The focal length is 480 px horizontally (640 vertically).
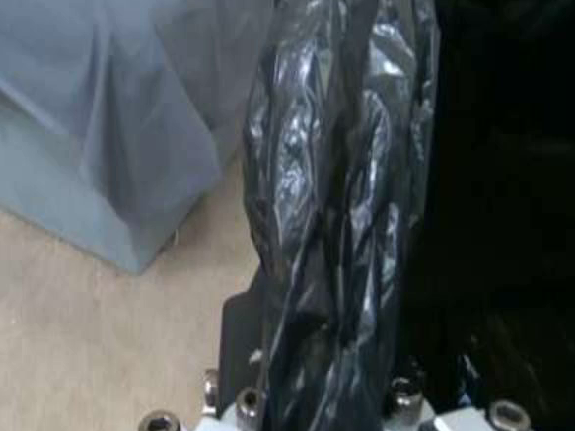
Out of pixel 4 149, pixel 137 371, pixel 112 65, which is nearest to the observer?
pixel 112 65

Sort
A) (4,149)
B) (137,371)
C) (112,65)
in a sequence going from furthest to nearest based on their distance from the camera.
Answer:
(4,149) → (137,371) → (112,65)

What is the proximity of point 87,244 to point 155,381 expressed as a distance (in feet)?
0.697

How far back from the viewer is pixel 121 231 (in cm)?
63.6

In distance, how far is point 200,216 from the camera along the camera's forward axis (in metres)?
0.762

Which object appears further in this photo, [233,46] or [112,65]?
[233,46]

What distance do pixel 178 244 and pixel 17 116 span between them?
0.837 ft

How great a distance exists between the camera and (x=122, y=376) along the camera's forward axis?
1.895ft

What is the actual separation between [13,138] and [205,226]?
288 millimetres

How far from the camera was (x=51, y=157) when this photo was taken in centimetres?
62.2

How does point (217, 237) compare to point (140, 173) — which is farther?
point (217, 237)

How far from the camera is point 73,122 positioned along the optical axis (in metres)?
0.516

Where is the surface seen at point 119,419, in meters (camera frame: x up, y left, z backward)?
(-0.180, 0.196, -0.541)

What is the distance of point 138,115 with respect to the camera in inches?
20.53

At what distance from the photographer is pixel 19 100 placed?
0.531 metres

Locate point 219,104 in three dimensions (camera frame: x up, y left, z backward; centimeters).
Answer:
(11.1, 9.1, -65.7)

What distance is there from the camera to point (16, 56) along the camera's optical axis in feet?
1.733

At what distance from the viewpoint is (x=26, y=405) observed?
545 mm

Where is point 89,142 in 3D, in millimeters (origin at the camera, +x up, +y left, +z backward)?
(59, 212, -508)

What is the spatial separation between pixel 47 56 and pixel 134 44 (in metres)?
0.104

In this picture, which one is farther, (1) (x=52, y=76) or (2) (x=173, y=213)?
(2) (x=173, y=213)

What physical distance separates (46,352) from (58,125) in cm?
22.9

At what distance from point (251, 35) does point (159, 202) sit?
242 millimetres
